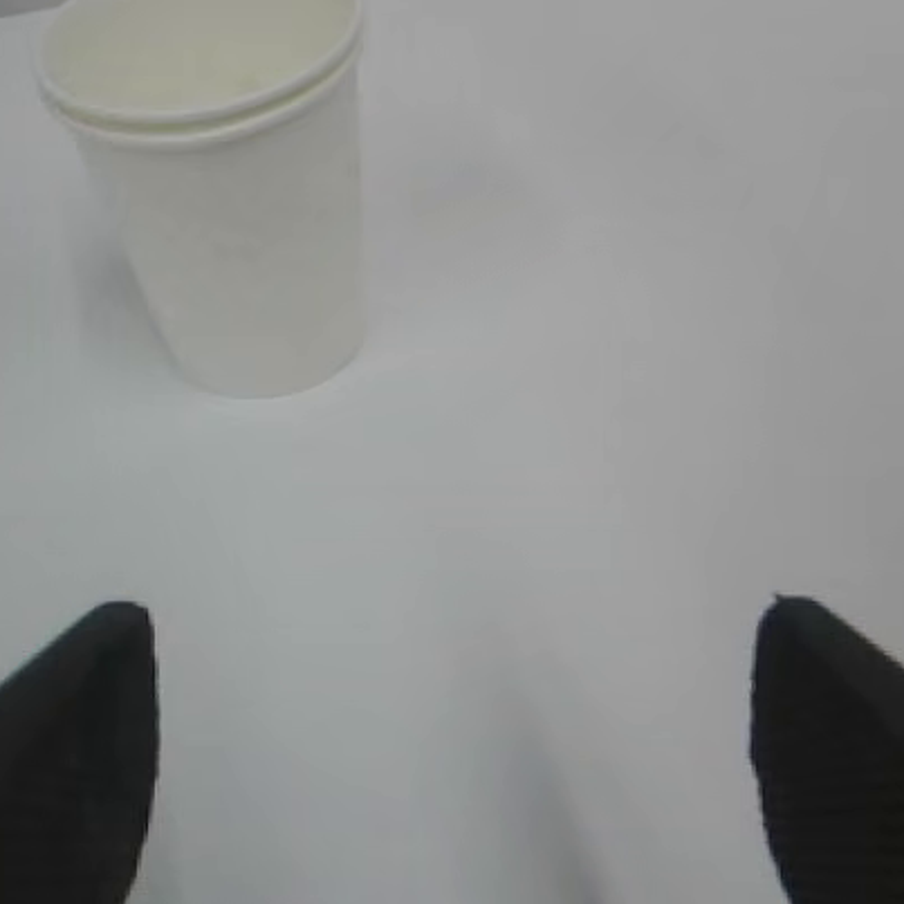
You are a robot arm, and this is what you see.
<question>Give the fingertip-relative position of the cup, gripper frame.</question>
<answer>Left by 0.047 m, then up by 0.037 m, then forward by 0.128 m</answer>
